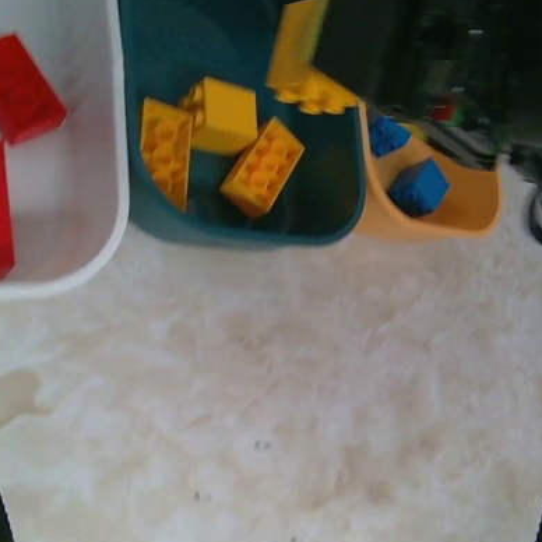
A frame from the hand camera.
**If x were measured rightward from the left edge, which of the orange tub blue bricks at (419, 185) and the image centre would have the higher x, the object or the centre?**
The object.

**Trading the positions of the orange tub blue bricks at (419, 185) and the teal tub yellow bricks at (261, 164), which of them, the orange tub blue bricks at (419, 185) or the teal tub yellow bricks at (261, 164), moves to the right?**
The teal tub yellow bricks.

